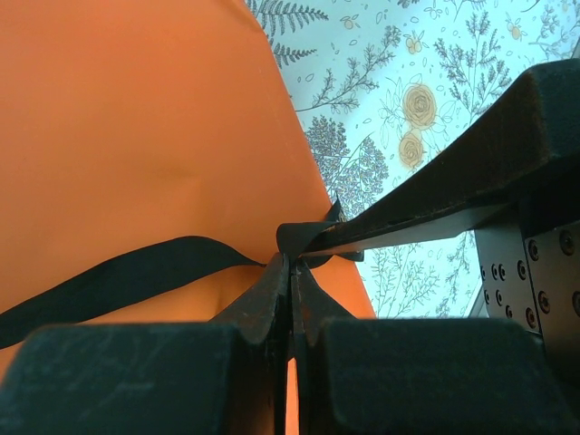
i need the depth for the surface at (472, 251)
I need it in centimeters. Use a full sentence.
The surface at (472, 251) is at a depth of 34.2 cm.

Find the real distance, not the image one, between the surface at (430, 275) and the surface at (271, 326). I need it in centimeters. Use a full sentence.
The surface at (430, 275) and the surface at (271, 326) sit about 28.0 cm from each other.

What distance separates the surface at (543, 324) from the camera (centimeters)? Use a full sentence.
From the look of it, the surface at (543, 324) is 10.2 cm from the camera.

How far away does the surface at (370, 111) sit from the point where this was shot (centimeters)? Use a full sentence.
From where the picture was taken, the surface at (370, 111) is about 29.1 cm away.

Would you say the surface at (419, 84) is behind the surface at (109, 124), depth-wise, from the camera's view? Answer yes or no.
Yes.

